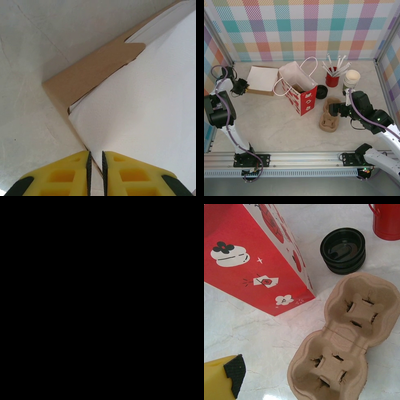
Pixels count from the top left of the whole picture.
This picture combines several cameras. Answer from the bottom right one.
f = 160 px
### Work out whether, in its camera frame, the gripper shifts up or down to point straight at the red paper bag at pixel (x=241, y=253). Tell me briefly.
Up, in the image.

### With respect to the gripper, is the brown pulp cup carrier at pixel (x=349, y=334) located on the left or on the right? Tell me briefly.
The answer is right.

### Along the gripper's pointing direction, would the red paper bag at pixel (x=241, y=253) lie beyond a 6 cm advance?
Yes.

